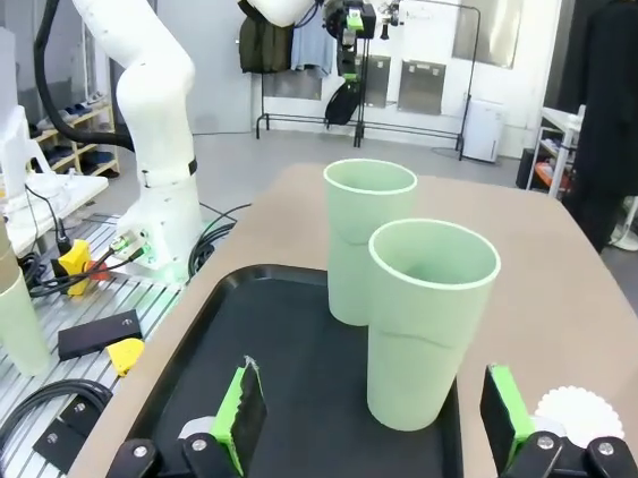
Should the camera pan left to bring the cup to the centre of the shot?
no

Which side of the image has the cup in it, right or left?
right

